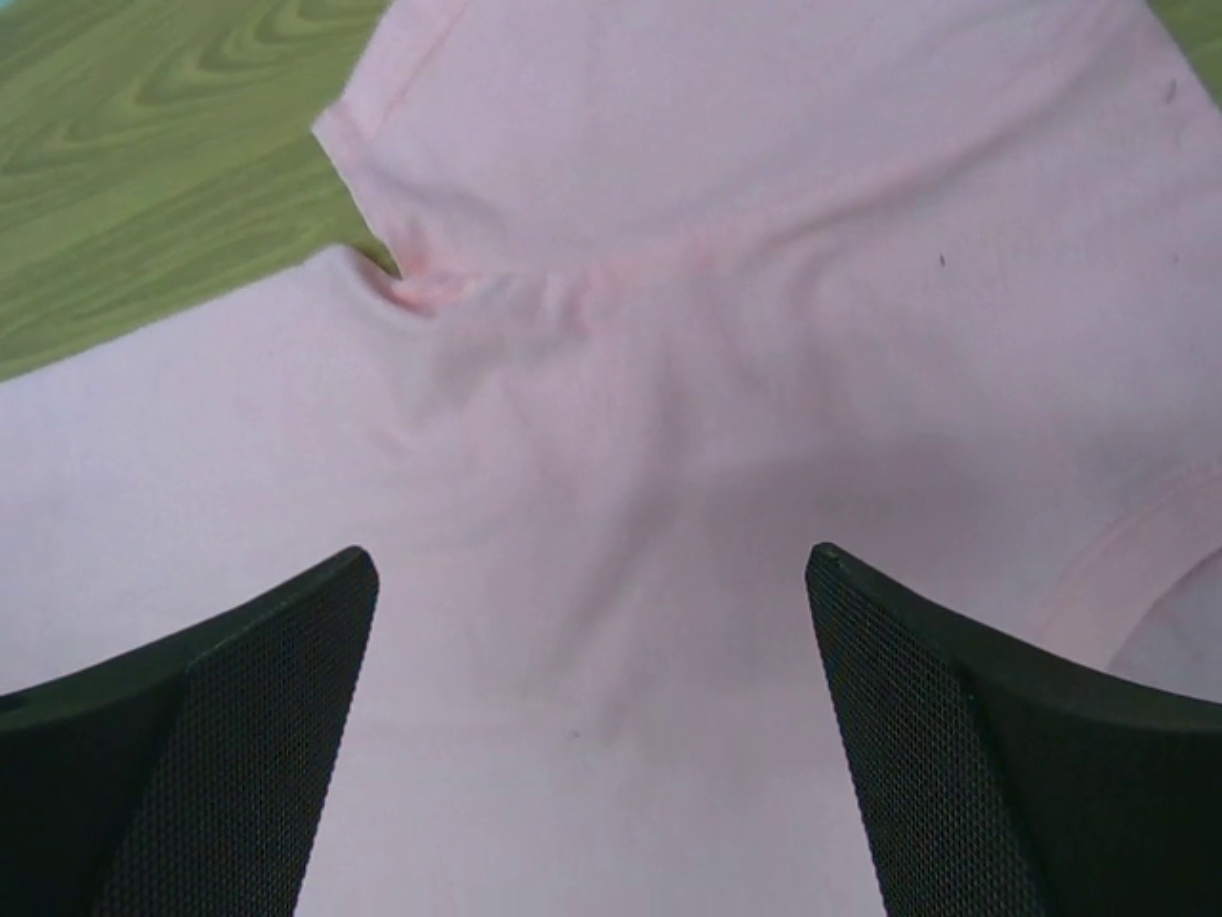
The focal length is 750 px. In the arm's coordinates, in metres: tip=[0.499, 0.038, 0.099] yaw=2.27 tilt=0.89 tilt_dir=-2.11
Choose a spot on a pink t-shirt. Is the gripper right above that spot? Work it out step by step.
Pink t-shirt: pixel (774, 277)
Going straight down, the gripper lands at: (699, 515)
Error right in the image ≈ 0.023 m
Error up in the image ≈ 0.069 m
Image right, in the arm's axes = (cos(yaw), sin(yaw)) = (cos(2.27), sin(2.27)) = (-0.644, 0.765)
Image up, in the arm's axes = (-sin(yaw), cos(yaw)) = (-0.765, -0.644)
Move = error right × image right + error up × image up = 0.023 × (-0.644, 0.765) + 0.069 × (-0.765, -0.644) = (-0.068, -0.027) m
New position = tip + move = (0.499, 0.038) + (-0.068, -0.027) = (0.431, 0.011) m
Length of the move = √((-0.068)² + (-0.027)²) = 0.073 m
Lined up (within 0.02 m)? 0.073 ≥ 0.02, so no
